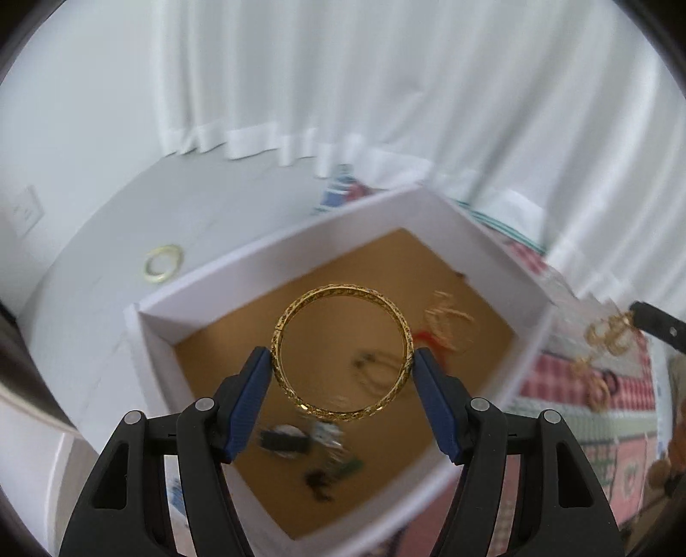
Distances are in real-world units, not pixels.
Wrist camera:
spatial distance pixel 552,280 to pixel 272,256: 60 centimeters
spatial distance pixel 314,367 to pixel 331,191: 38 centimeters
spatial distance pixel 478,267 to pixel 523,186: 29 centimeters
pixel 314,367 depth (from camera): 31 centimeters
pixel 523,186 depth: 48 centimeters
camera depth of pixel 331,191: 55 centimeters
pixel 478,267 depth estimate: 39 centimeters
